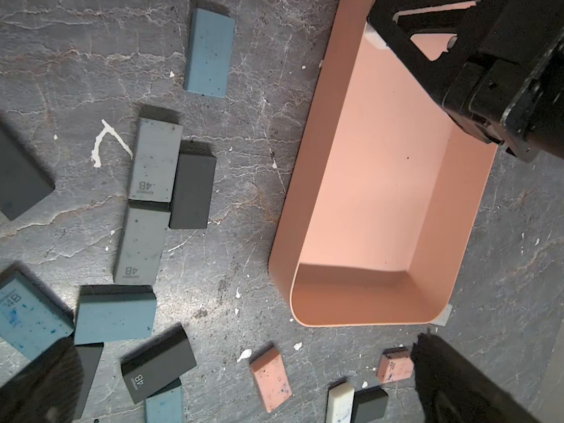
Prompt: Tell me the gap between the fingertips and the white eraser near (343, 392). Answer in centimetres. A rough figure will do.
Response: 28

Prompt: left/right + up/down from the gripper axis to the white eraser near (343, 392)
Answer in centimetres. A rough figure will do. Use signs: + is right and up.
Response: 9, -23

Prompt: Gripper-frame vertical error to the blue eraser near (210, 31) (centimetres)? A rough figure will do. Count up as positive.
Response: 6

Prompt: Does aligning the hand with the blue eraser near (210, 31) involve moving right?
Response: nope

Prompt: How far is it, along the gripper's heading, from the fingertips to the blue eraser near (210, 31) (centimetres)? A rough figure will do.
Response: 15

